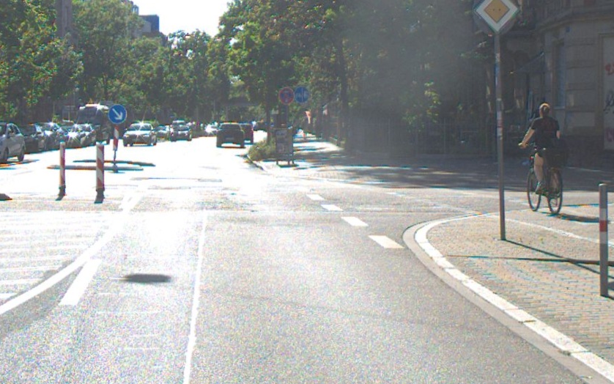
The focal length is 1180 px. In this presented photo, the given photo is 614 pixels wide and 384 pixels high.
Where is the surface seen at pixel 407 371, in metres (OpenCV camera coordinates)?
(0.61, 1.04, 7.38)

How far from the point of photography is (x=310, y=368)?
732 centimetres

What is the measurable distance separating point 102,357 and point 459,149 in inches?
1407

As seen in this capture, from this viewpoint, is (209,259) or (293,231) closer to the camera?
(209,259)

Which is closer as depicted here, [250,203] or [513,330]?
[513,330]

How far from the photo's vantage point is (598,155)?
35.5 meters

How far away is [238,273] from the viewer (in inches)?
461

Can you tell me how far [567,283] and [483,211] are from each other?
9.03 m

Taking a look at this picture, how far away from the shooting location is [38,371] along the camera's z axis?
7183 millimetres

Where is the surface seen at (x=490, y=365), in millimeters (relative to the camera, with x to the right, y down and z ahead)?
(1149, 1033, 7630)

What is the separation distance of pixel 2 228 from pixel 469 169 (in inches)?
791

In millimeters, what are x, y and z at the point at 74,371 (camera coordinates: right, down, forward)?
(-1440, 1058, 7316)

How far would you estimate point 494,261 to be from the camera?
1298 cm

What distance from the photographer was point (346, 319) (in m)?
9.11

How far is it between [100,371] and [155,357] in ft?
2.13

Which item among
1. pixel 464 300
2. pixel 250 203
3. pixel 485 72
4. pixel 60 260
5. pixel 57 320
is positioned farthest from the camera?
pixel 485 72

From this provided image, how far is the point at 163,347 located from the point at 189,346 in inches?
6.9

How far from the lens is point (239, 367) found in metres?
7.37

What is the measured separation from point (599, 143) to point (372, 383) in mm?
29648

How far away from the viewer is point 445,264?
12.9 meters

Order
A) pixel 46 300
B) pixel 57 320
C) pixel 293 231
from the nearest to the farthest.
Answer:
pixel 57 320 < pixel 46 300 < pixel 293 231

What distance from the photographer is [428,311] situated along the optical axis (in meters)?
9.70
